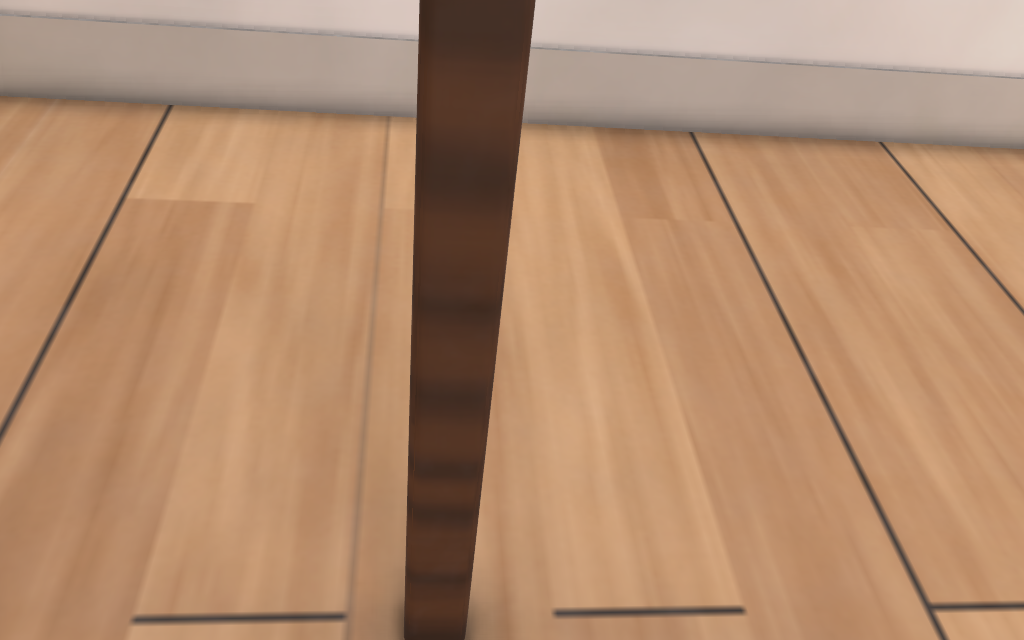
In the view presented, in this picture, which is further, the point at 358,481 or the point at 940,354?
the point at 940,354

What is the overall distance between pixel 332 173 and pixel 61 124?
296 millimetres

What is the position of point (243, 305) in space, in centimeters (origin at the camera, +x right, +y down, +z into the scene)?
(-22.0, -1.2, 70.0)

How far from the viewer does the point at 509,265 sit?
778mm

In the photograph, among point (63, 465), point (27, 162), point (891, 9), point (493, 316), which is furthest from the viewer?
point (891, 9)

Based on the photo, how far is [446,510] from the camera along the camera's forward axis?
40.4 centimetres

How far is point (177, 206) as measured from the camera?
2.628 feet

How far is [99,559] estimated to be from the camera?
1.668ft

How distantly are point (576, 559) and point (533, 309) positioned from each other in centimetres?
25.1

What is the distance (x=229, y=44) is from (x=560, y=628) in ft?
2.336

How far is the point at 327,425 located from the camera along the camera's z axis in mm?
607

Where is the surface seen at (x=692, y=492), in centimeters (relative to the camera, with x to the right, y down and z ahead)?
(12.5, 11.9, 59.1)

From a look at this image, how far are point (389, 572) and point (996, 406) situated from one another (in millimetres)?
504

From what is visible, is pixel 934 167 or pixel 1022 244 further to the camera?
pixel 934 167

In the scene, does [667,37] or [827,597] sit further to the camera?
[667,37]

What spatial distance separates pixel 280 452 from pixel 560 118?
57.0 centimetres

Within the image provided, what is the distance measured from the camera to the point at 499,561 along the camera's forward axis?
1.750 ft

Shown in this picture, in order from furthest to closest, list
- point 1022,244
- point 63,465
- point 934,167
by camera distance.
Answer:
point 934,167
point 1022,244
point 63,465

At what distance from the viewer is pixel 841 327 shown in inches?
29.64

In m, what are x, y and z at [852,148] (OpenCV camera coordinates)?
(0.410, -0.207, 1.030)

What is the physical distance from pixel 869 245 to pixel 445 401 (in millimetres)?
647

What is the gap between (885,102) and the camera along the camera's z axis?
101.8 centimetres

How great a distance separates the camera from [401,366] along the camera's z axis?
0.662m
